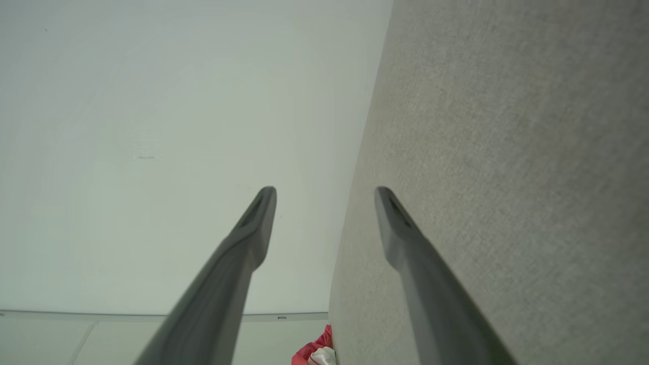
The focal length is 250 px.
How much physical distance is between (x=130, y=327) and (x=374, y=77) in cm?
112.3

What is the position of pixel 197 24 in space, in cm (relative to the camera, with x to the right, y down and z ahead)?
(-24.7, -30.7, 47.8)

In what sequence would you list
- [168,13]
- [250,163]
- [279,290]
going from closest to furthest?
1. [168,13]
2. [250,163]
3. [279,290]

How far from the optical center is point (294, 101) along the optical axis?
577 mm

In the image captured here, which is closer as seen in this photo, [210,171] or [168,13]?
[168,13]

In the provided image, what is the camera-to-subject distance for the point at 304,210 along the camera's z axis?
76.9 cm

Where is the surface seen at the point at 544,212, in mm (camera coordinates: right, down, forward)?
(104, 16, 112)

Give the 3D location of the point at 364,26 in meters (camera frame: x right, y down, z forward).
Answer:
(0.085, -0.314, 0.500)

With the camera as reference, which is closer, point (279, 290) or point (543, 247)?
point (543, 247)

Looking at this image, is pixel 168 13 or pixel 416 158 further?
pixel 168 13

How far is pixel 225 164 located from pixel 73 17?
414 millimetres

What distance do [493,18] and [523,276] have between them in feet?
0.48

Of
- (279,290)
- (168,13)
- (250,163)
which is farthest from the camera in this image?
(279,290)

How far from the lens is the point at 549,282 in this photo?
4.31 inches

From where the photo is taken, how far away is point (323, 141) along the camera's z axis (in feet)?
2.10

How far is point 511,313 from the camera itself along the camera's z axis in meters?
0.13

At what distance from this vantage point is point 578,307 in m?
0.10

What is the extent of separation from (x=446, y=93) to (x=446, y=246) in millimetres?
112

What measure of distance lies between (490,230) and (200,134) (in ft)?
2.06

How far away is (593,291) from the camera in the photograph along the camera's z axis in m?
0.09

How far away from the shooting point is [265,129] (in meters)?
0.61

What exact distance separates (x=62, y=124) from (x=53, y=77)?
116 mm

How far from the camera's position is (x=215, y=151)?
63.5 centimetres
